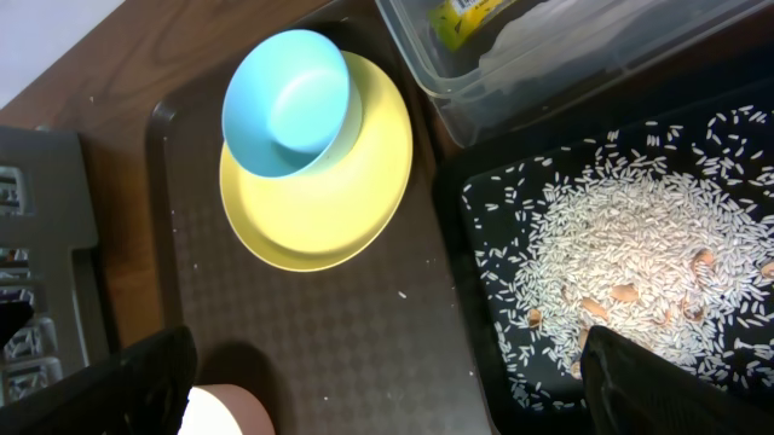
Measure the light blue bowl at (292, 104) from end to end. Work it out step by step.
Actual size: about 11.2 cm
Edges: (292, 30), (292, 174)
Size in the image = 174 - 30 = 144 px
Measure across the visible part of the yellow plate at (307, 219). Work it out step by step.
Actual size: about 18.0 cm
Edges: (241, 238), (405, 109)
Size in the image = sqrt((405 - 241)^2 + (238 - 109)^2) = 209 px
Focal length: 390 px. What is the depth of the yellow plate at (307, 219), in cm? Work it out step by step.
Depth = focal length * actual size / size in the image = 390 * 18.0 / 209 = 33.6 cm
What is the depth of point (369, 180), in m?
0.312
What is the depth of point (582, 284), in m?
0.248
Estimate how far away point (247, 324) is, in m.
0.351
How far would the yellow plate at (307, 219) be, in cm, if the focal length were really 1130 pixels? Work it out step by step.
Depth = focal length * actual size / size in the image = 1130 * 18.0 / 209 = 97.3 cm
